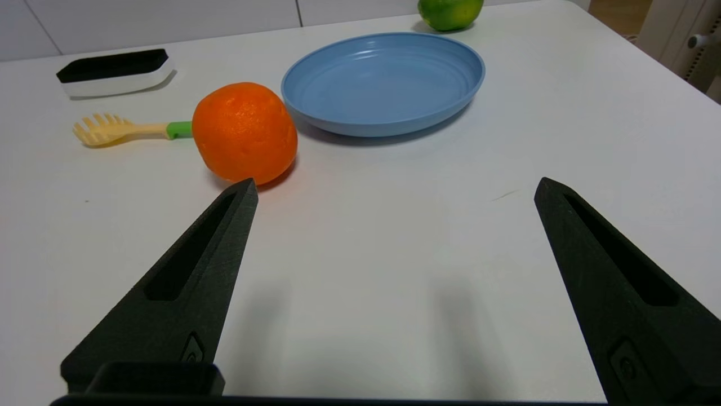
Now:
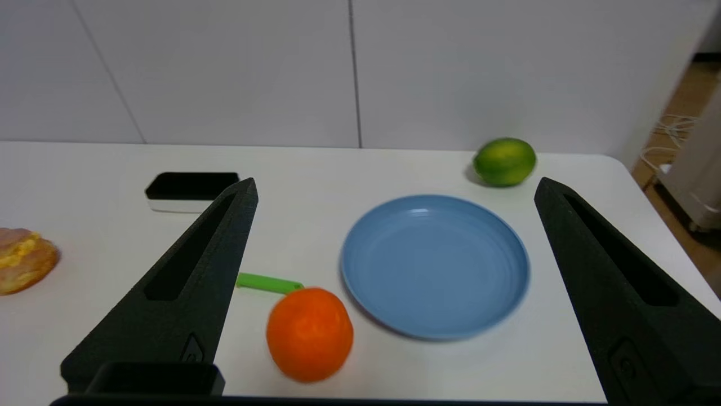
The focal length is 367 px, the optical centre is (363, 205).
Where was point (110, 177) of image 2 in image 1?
[20, 84]
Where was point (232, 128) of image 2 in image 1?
[157, 21]
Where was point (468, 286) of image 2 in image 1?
[422, 99]
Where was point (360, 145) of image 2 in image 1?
[300, 24]
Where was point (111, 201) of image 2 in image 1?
[22, 100]
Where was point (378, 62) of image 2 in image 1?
out of view
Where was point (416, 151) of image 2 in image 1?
[360, 21]
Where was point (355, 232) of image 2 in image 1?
[296, 70]
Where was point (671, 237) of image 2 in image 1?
[624, 42]
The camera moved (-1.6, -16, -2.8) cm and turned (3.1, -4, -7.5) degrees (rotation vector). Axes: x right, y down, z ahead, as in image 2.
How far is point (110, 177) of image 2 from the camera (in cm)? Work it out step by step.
Match in image 1: (20, 84)
Lens distortion: small
Without the rotation = (20, 84) rotated by (-3.1, 4, 7.5) degrees = (86, 73)
Parallax in y = 73 − 177 = -104 px
Pixels from centre = 73 − 205 = -132 px
Depth = (focal length × move down − pixels from centre × move ahead) / parallax = (367 × (-16) − (-132) × (-2.8)) / (-104) = (-5872 − 369.6) / (-104) = -6241.6 / (-104) = 60.0 cm
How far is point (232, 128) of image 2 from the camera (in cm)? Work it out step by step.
Match in image 1: (157, 21)
Lens distortion: small
Without the rotation = (157, 21) rotated by (-3.1, 4, 7.5) degrees = (217, 29)
Parallax in y = 29 − 128 = -99 px
Pixels from centre = 29 − 205 = -176 px
Depth = (focal length × move down − pixels from centre × move ahead) / parallax = (367 × (-16) − (-176) × (-2.8)) / (-99) = (-5872 − 492.8) / (-99) = -6364.8 / (-99) = 64.3 cm
